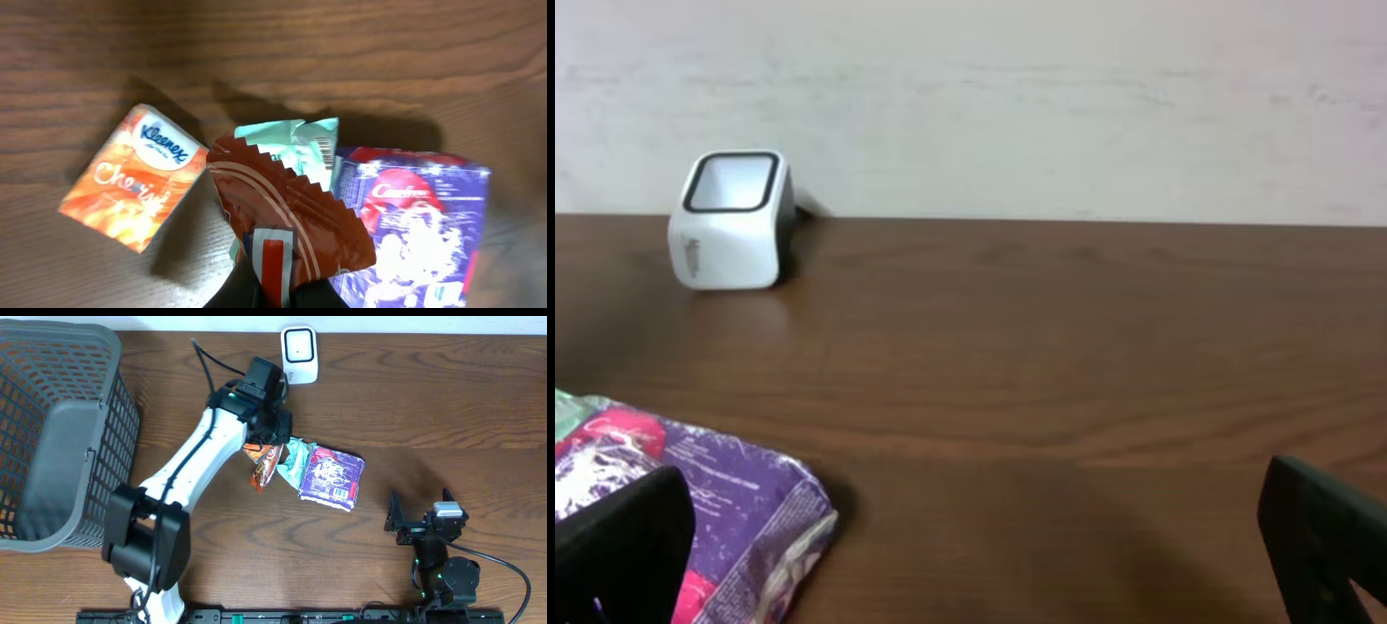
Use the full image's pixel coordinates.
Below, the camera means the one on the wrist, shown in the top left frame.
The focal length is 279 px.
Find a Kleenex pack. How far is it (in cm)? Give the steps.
Position in the image: (132, 188)
Opposite edges: (98, 231), (178, 125)
Apparent size = sqrt((178 - 98)^2 + (231 - 125)^2) = 133 px
Real size: about 7.5 cm
Depth = focal length * real size / apparent size = 279 * 7.5 / 133 = 15.7 cm
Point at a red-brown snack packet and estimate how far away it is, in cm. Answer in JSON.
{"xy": [286, 213], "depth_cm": 8.0}
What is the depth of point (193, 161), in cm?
16.3
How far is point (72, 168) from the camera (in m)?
0.17
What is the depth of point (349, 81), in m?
0.22
